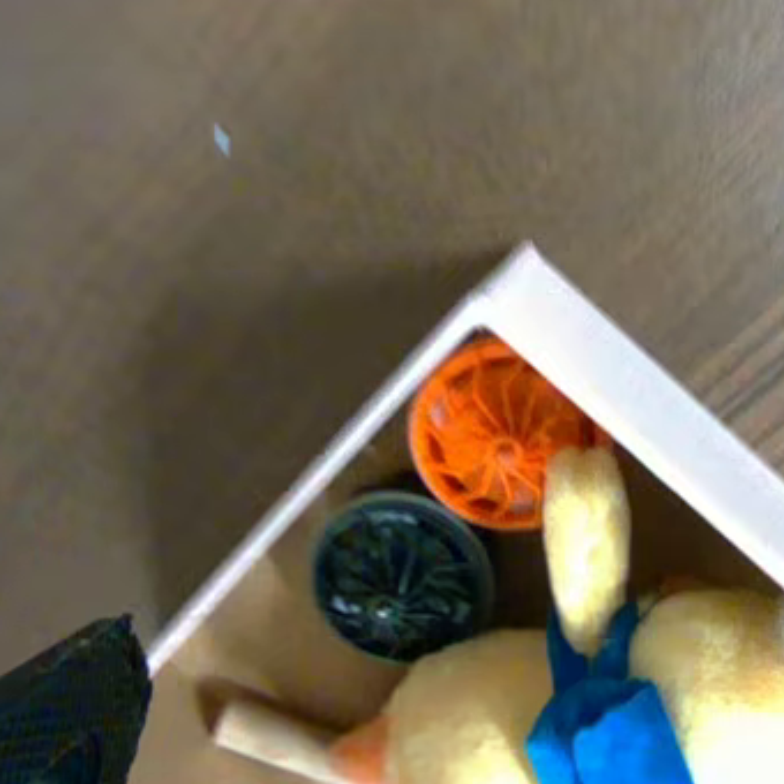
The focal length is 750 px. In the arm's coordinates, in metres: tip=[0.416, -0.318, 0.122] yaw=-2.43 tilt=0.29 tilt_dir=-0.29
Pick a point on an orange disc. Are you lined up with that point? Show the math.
Orange disc: pixel (496, 420)
Spot straight below the gripper: (533, 446)
Gap right in the picture: about -0.010 m
Gap up in the picture: about 0.006 m
Picture right, in the arm's axes = (cos(yaw), sin(yaw)) = (cos(-2.43), sin(-2.43)) = (-0.757, -0.653)
Picture up, in the arm's axes = (-sin(yaw), cos(yaw)) = (0.653, -0.757)
Move = gap right * picture right + gap up * picture up = -0.010 * (-0.757, -0.653) + 0.006 * (0.653, -0.757) = (0.011, 0.002) m
Target = tip + move = (0.416, -0.318) + (0.011, 0.002) = (0.427, -0.316) m
Distance to move = sqrt(0.011^2 + 0.002^2) = 0.011 m
Lined up (within 0.02 m)? 0.011 < 0.02, so yes
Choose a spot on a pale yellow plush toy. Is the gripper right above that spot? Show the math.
Pale yellow plush toy: pixel (434, 755)
Spot straight below the gripper: (533, 446)
Gap right in the picture: about -0.018 m
Gap up in the picture: about -0.067 m
Picture right, in the arm's axes = (cos(yaw), sin(yaw)) = (cos(-2.43), sin(-2.43)) = (-0.757, -0.653)
Picture up, in the arm's axes = (-sin(yaw), cos(yaw)) = (0.653, -0.757)
Move = gap right * picture right + gap up * picture up = -0.018 * (-0.757, -0.653) + (-0.067) * (0.653, -0.757) = (-0.030, 0.062) m
Target = tip + move = (0.416, -0.318) + (-0.030, 0.062) = (0.386, -0.256) m
Distance to move = sqrt((-0.030)^2 + 0.062^2) = 0.069 m
Lined up (within 0.02 m)? 0.069 >= 0.02, so no
